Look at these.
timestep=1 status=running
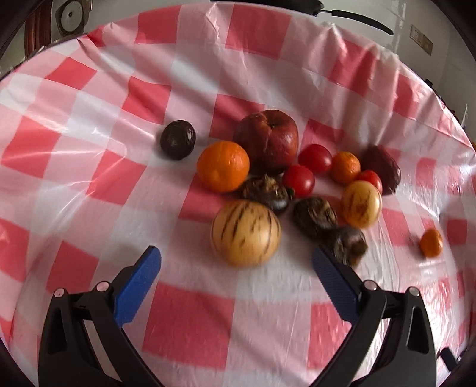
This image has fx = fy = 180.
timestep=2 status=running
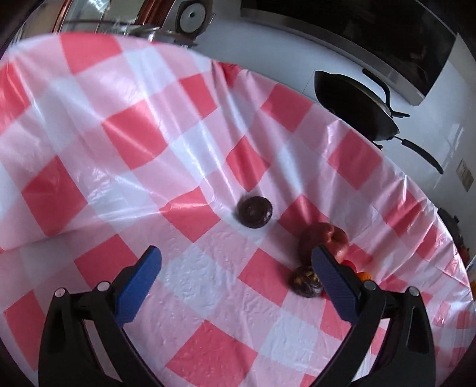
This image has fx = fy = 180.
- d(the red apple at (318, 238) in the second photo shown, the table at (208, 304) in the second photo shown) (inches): 5.6
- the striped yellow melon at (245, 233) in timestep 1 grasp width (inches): 1.7
